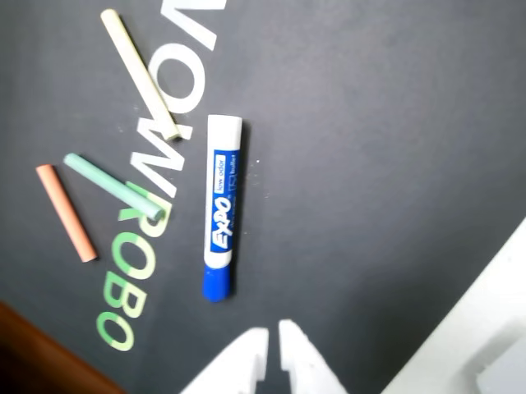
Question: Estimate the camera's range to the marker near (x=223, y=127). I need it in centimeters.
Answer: Approximately 15.3 centimeters.

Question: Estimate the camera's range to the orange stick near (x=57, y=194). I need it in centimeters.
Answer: Approximately 21.7 centimeters.

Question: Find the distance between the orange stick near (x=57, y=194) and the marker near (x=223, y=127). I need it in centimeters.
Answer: Approximately 15.3 centimeters.

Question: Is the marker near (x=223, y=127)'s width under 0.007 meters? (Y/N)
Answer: N.

